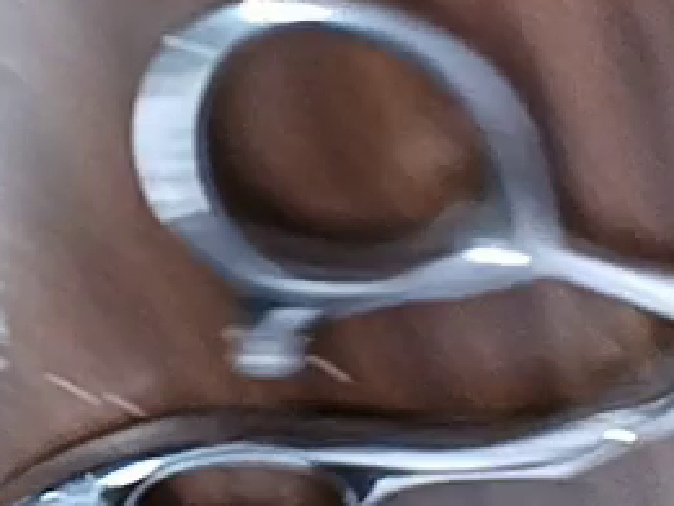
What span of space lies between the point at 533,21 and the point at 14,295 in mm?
49

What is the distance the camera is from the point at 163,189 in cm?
6.9

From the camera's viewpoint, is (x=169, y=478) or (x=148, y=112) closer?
(x=148, y=112)

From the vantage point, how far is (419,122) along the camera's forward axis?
69 millimetres

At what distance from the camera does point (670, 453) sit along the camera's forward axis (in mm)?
94

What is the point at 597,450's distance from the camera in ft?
0.297

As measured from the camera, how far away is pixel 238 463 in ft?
0.279

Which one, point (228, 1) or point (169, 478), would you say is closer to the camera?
point (228, 1)

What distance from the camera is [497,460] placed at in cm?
8.8

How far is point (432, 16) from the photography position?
2.52 inches

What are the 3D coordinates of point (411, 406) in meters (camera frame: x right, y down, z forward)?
(0.007, 0.015, 0.085)

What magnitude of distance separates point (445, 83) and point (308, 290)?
0.070ft

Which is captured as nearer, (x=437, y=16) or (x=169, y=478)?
(x=437, y=16)

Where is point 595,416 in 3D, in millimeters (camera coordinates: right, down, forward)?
(27, 17, 88)

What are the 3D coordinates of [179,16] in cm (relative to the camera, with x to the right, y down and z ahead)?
(-1.1, -1.7, 6.2)

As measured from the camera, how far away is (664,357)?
86 mm

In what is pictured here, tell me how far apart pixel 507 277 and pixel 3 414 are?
1.95 inches

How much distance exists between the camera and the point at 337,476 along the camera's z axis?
0.087m

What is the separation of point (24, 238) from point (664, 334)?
61 mm

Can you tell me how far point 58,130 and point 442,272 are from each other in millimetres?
35

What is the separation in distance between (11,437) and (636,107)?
0.066m
